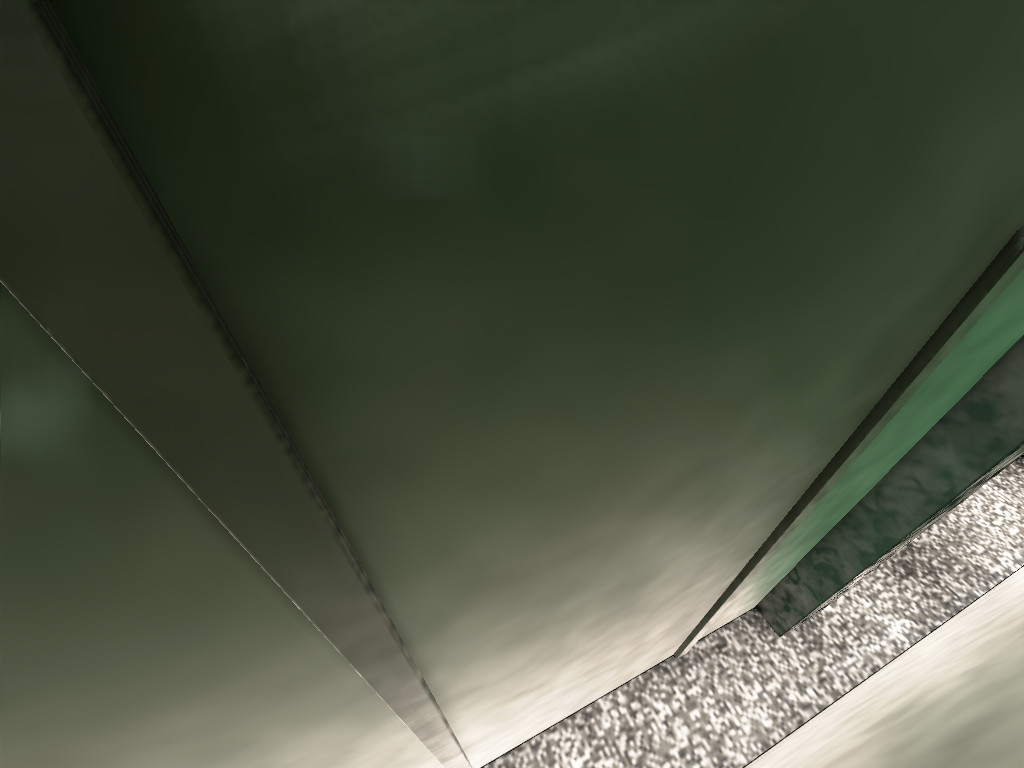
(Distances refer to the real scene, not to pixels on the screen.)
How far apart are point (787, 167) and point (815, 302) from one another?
10.3 centimetres

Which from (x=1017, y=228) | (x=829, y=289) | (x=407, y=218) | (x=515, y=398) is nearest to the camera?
(x=407, y=218)

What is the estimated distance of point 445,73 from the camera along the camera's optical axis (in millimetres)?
103

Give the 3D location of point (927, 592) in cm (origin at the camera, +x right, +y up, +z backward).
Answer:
(96.4, -48.4, -102.7)

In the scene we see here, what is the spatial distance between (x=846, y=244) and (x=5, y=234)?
29.5 cm

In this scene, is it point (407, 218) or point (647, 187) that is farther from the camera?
point (647, 187)

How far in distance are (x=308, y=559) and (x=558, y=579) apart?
223 mm

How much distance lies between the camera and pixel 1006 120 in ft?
0.68

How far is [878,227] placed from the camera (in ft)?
0.72

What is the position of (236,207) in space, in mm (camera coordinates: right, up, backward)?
(-63, 41, -102)

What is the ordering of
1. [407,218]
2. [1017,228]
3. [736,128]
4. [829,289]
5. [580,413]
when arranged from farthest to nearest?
[1017,228] > [829,289] > [580,413] > [736,128] > [407,218]

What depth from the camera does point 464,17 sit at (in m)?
0.10

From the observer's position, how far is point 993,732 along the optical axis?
11.28 inches

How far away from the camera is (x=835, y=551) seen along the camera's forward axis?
0.77 metres

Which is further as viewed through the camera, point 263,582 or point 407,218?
point 263,582

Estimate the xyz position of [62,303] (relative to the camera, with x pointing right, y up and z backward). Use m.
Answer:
(-0.093, 0.017, -0.091)

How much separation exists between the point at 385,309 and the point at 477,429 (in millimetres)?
73

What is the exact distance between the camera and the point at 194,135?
3.58 inches

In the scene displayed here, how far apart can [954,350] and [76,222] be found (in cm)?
58.2

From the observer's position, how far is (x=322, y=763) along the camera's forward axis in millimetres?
397

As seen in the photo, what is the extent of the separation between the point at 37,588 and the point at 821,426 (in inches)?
19.16

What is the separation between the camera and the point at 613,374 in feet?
0.68

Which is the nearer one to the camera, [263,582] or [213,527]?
[213,527]
